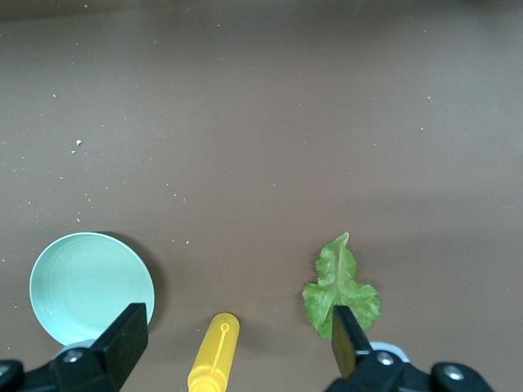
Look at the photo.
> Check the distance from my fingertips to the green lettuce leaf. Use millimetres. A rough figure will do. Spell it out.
three hundred fifty-five millimetres
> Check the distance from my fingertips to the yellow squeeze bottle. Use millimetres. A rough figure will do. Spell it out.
two hundred seventy millimetres
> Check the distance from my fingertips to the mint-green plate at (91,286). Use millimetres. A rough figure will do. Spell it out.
four hundred forty-two millimetres
